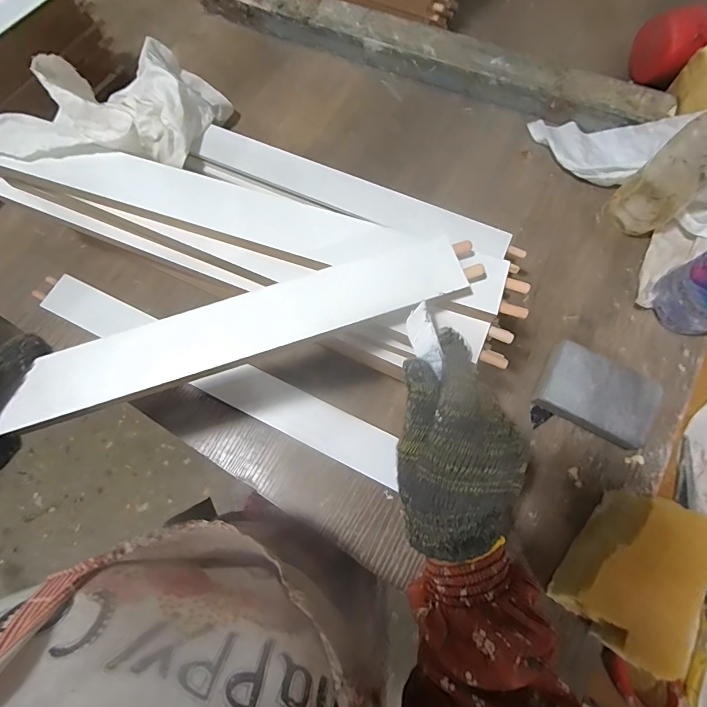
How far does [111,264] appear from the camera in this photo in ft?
1.54

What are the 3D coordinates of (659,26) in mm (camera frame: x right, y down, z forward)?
(358, -385, 490)

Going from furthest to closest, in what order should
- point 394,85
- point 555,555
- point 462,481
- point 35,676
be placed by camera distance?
point 394,85
point 555,555
point 462,481
point 35,676

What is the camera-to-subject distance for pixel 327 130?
0.53 meters

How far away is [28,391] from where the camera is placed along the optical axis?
26.6cm

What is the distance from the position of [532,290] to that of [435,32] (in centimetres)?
37.3

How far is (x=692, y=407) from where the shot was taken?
0.44 meters

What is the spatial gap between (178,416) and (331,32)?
0.54m

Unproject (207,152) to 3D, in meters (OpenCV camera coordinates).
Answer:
(-0.164, -0.226, 0.443)

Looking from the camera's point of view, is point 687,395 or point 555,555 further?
point 687,395

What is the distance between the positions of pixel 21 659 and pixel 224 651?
0.297 feet

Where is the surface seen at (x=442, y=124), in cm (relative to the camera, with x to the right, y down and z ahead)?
(11.5, -30.0, 53.2)

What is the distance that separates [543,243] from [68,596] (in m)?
0.54

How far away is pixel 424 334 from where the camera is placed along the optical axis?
0.920 feet

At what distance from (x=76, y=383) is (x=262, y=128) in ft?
1.39

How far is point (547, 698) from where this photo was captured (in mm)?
265

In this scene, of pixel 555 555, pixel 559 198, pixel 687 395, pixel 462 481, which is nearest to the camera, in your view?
pixel 462 481

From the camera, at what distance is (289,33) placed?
0.56 m

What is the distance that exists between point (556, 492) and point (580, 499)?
22mm

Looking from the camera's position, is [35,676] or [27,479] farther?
[27,479]

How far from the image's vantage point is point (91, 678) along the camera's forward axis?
0.606 ft

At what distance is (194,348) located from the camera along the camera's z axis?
274 mm

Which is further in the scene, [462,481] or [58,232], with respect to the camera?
[58,232]
